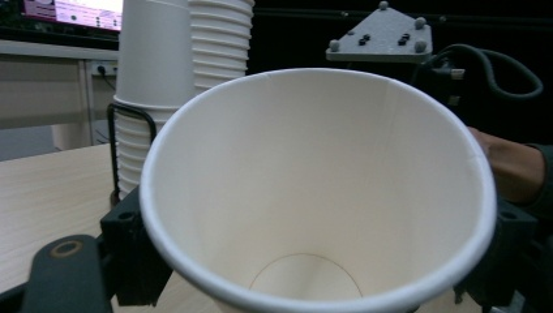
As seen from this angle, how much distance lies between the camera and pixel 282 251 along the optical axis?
137 millimetres

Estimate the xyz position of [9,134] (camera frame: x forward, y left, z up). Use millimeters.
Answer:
(1408, 1335, 110)

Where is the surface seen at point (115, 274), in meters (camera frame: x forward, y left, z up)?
(0.066, 0.038, -0.028)

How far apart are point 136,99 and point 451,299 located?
0.368 metres

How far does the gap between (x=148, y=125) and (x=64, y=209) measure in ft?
0.499

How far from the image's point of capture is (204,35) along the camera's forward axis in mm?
343

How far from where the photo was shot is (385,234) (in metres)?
0.103

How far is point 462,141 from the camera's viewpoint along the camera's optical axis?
2.74 inches

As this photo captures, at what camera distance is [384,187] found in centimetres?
10.2

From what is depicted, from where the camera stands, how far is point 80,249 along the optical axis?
61 mm

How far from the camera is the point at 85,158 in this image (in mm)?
457

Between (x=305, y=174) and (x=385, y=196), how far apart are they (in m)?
0.035

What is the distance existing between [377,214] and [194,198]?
67mm

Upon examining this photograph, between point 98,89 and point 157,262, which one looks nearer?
point 157,262

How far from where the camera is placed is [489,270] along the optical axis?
0.064m

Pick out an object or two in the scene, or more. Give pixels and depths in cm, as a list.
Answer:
- screen (72, 13): 157.1 cm
- cup (320, 196): 12.9 cm

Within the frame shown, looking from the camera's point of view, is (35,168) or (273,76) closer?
(273,76)

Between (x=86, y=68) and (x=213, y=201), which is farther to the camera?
(x=86, y=68)
